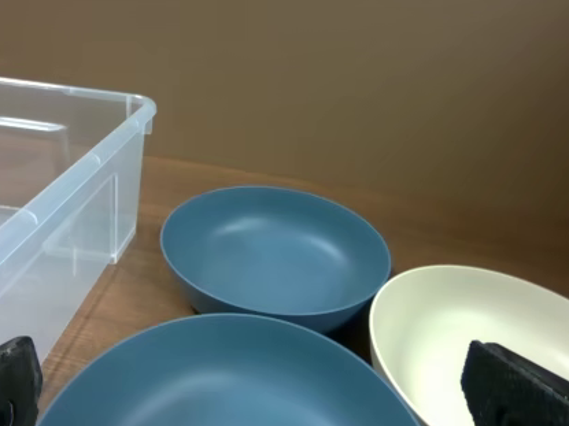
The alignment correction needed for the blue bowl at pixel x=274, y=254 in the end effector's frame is 0.9 cm right and 17.0 cm down.
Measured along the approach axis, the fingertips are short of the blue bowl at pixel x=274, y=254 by 31.9 cm.
